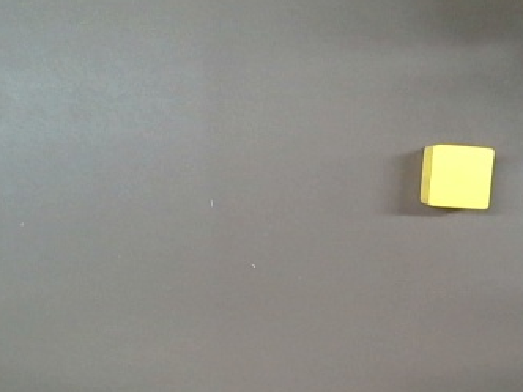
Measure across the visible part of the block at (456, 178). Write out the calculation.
Real size ≈ 5.2 cm
Edges: (454, 210), (459, 146)
Size in the image = √((459 − 454)² + (210 − 146)²) = 64 px
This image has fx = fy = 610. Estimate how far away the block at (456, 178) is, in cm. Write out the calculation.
Distance from the camera = focal length × real size / size in the image = 610 × 5.2 / 64 = 49.6 cm
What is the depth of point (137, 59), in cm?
52.5
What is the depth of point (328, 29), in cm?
51.9
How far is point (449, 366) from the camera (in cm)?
57.5
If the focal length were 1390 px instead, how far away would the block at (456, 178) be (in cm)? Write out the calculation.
Distance from the camera = focal length × real size / size in the image = 1390 × 5.2 / 64 = 112.9 cm
